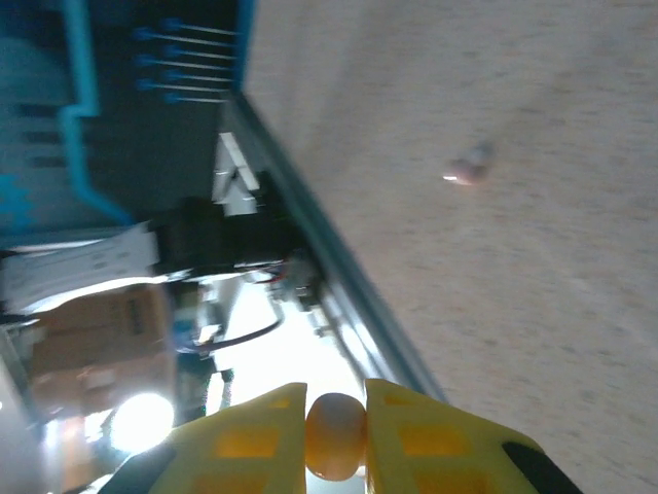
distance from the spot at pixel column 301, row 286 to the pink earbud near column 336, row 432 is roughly 0.369 m
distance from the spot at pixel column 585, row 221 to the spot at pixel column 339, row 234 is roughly 0.234 m
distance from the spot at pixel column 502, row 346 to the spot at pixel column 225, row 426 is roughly 0.213 m
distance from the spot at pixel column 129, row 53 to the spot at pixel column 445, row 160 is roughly 0.534 m
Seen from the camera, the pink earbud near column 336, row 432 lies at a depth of 0.084 m.
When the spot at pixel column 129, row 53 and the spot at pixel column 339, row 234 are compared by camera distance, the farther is the spot at pixel column 129, row 53.
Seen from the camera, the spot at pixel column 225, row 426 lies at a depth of 0.070 m.
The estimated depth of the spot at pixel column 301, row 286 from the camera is 0.451 m.
